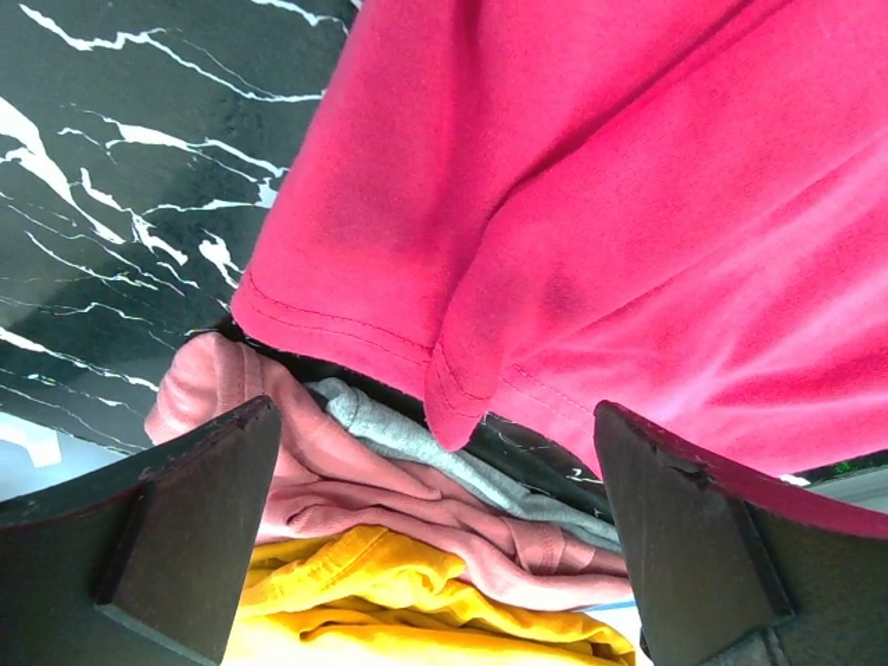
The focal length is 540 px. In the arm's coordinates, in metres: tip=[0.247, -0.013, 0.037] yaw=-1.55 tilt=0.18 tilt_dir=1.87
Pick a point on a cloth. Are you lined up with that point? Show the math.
Cloth: at (544, 211)
Where the gripper would land: (439, 408)
Gap right in the picture ≈ 0.019 m
Gap up in the picture ≈ 0.061 m
Picture right, in the arm's axes = (cos(yaw), sin(yaw)) = (cos(-1.55), sin(-1.55)) = (0.021, -1.000)
Picture up, in the arm's axes = (-sin(yaw), cos(yaw)) = (1.000, 0.021)
Move = gap right × picture right + gap up × picture up = 0.019 × (0.021, -1.000) + 0.061 × (1.000, 0.021) = (0.061, -0.018) m
Target = tip + move = (0.247, -0.013) + (0.061, -0.018) = (0.308, -0.031) m
Length of the move = √(0.061² + (-0.018)²) = 0.064 m
Lined up (within 0.02 m)? 0.064 ≥ 0.02, so no
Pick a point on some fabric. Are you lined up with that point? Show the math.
Fabric: at (390, 433)
Where the gripper would land: (439, 408)
Gap right in the picture ≈ -0.022 m
Gap up in the picture ≈ -0.056 m
Picture right, in the arm's axes = (cos(yaw), sin(yaw)) = (cos(-1.55), sin(-1.55)) = (0.021, -1.000)
Picture up, in the arm's axes = (-sin(yaw), cos(yaw)) = (1.000, 0.021)
Move = gap right × picture right + gap up × picture up = -0.022 × (0.021, -1.000) + (-0.056) × (1.000, 0.021) = (-0.056, 0.021) m
Target = tip + move = (0.247, -0.013) + (-0.056, 0.021) = (0.191, 0.008) m
Length of the move = √((-0.056)² + 0.021²) = 0.060 m
Lined up (within 0.02 m)? 0.060 ≥ 0.02, so no
